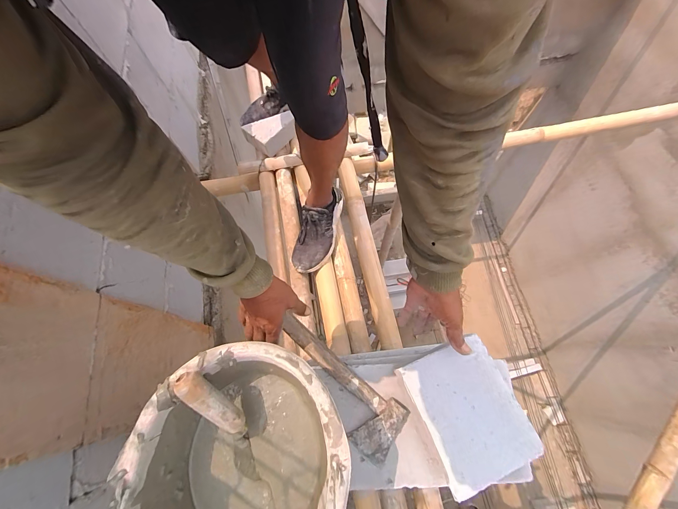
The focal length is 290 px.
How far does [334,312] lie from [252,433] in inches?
16.73

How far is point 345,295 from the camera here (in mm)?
864

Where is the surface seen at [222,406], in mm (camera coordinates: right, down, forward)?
(-156, 205, 388)

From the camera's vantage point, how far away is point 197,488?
42.7cm

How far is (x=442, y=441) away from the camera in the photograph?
45.4cm

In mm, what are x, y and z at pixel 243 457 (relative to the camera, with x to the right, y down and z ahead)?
(-146, 308, 438)

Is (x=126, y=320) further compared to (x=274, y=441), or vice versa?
(x=126, y=320)

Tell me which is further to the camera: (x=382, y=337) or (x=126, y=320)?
(x=382, y=337)

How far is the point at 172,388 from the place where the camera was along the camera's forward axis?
0.378m

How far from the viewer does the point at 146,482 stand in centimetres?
35.8

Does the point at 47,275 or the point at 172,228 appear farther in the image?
the point at 47,275

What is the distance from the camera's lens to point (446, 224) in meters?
0.334

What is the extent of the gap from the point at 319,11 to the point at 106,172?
1.156ft

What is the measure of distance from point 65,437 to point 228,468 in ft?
0.799

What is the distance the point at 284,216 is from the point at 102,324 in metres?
0.560

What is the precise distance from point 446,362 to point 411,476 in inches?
8.26

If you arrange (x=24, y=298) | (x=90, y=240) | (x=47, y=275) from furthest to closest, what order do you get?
1. (x=90, y=240)
2. (x=47, y=275)
3. (x=24, y=298)

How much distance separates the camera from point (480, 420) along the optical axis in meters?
0.467

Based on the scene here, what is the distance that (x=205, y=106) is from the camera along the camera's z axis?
50.44 inches

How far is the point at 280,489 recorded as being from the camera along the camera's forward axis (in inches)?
16.72

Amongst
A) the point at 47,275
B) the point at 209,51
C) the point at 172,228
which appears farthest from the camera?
the point at 209,51

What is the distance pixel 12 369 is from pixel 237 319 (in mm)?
694

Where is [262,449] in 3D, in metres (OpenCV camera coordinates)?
(-0.119, 0.304, 0.449)
